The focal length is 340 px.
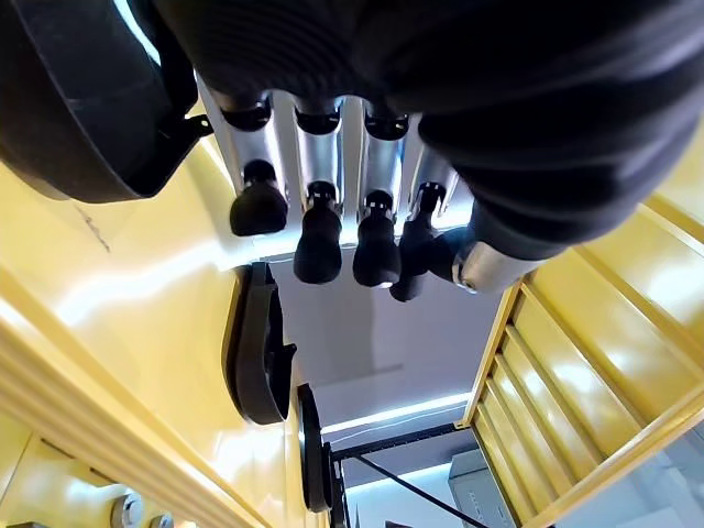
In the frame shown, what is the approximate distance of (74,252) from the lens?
186 millimetres

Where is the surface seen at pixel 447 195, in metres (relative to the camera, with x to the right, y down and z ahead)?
(0.034, -0.034, 0.134)

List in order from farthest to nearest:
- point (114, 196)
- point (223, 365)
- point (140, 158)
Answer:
point (223, 365)
point (140, 158)
point (114, 196)

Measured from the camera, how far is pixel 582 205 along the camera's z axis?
6.1 centimetres

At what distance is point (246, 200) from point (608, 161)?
0.10 m

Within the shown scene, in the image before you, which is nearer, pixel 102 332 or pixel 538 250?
pixel 538 250

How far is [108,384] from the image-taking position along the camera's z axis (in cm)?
19.2

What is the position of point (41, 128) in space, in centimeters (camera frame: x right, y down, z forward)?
(-13.2, -6.5, 14.3)

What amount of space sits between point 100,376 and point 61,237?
0.08m

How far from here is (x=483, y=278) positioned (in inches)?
4.09

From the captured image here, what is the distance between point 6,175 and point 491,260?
0.20 m

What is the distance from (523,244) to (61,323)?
7.99 inches

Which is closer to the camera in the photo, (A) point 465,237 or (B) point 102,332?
(A) point 465,237

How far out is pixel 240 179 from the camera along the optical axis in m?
0.12

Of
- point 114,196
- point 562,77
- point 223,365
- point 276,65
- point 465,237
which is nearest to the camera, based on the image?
point 562,77

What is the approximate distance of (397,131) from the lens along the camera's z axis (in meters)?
0.14

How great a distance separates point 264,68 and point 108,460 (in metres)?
0.26

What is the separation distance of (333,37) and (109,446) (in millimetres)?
255

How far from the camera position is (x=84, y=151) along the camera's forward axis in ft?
0.50

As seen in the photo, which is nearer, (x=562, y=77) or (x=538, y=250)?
(x=562, y=77)

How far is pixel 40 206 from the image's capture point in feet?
0.55

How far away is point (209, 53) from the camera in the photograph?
2.76 inches

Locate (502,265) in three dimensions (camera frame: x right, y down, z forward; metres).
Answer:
(0.039, -0.005, 0.094)
